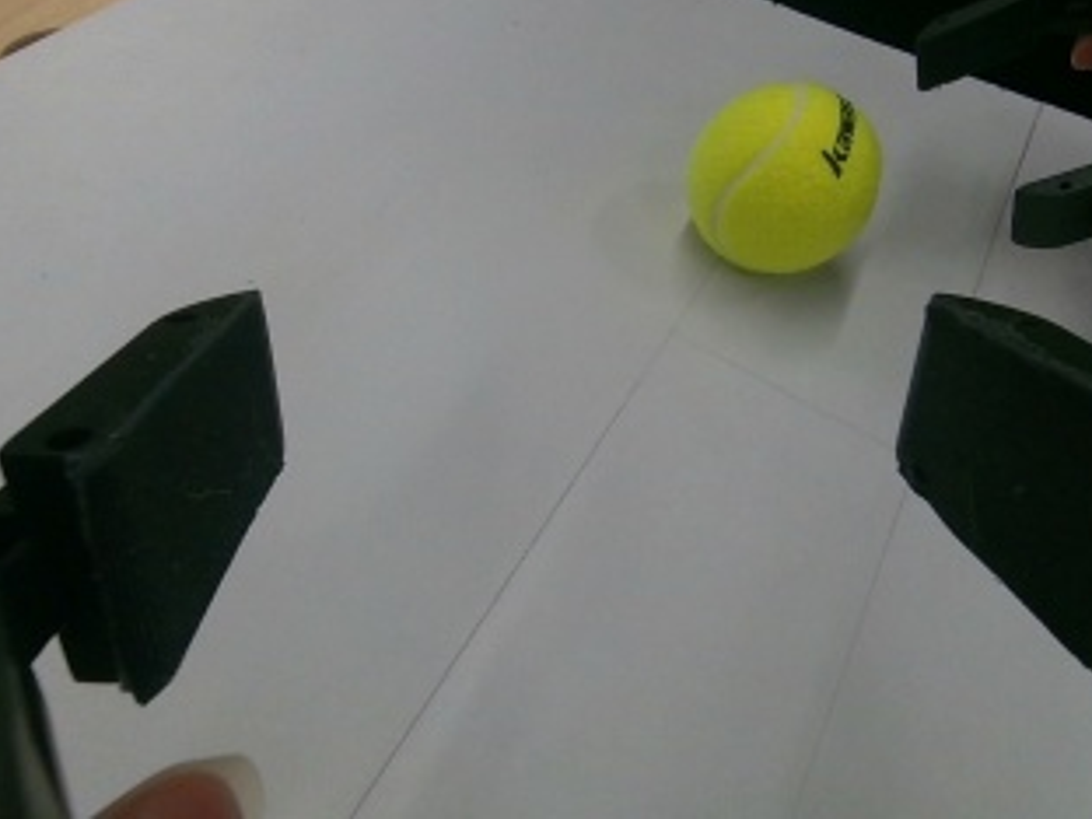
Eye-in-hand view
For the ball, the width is 6.3 centimeters.
